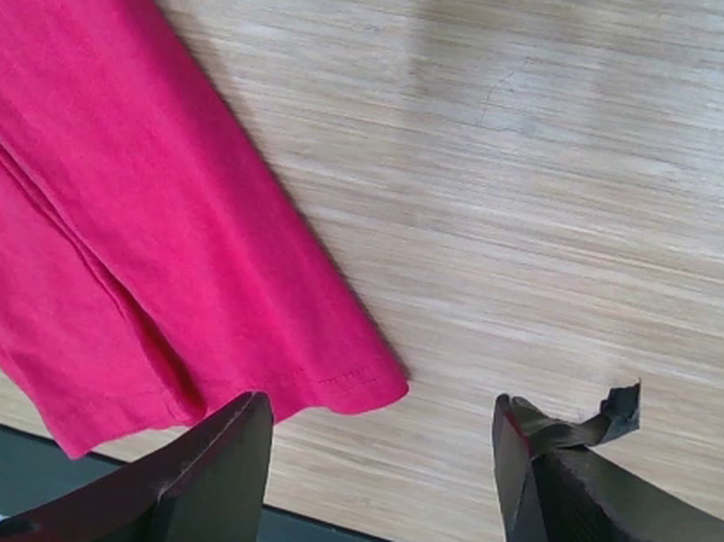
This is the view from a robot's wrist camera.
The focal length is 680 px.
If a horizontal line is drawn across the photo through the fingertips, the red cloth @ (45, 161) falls above it.
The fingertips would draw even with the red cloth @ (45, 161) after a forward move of 12.2 centimetres.
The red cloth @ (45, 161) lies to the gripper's left.
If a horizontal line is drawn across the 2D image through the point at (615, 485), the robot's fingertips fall above it.
